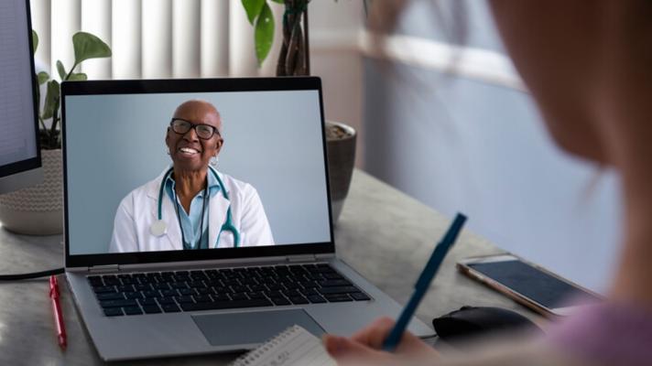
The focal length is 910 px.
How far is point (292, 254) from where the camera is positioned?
123 centimetres

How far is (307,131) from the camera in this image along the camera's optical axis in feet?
4.25

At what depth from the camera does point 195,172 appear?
3.93 ft

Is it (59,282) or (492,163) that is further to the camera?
(492,163)

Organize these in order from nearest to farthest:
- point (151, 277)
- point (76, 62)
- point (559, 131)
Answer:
point (559, 131) → point (151, 277) → point (76, 62)

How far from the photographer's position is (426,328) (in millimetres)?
1044

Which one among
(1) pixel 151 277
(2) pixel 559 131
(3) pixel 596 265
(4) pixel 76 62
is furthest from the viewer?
(3) pixel 596 265

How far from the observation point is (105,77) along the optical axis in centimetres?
300

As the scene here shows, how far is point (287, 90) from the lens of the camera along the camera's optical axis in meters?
1.29

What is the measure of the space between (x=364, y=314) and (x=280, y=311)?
10cm

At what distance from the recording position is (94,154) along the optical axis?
1.20 meters

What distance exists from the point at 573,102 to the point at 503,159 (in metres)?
2.39

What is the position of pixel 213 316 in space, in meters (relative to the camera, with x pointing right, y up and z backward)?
(-0.13, -0.15, -1.04)

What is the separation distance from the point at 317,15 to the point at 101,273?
7.54ft

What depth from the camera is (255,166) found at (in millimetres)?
1232

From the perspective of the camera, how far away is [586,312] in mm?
344

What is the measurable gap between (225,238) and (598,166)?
2.69 ft

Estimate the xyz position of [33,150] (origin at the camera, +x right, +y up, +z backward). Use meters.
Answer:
(-0.39, 0.04, -1.22)

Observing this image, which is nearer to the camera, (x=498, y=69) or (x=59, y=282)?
(x=59, y=282)

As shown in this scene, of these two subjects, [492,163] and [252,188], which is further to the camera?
[492,163]

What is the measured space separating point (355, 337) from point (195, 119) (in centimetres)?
64

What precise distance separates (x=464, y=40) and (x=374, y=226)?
1057 millimetres

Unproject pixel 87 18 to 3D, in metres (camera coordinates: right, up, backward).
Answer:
(-0.77, 0.53, -2.93)
